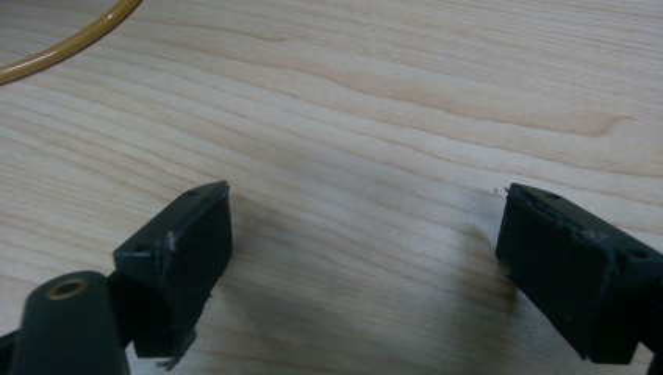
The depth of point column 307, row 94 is 15.1cm.
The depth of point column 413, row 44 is 16.2cm.
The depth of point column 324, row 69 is 15.7cm.
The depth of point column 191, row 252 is 7.8cm.
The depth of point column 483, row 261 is 12.2cm.
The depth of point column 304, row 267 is 12.3cm.
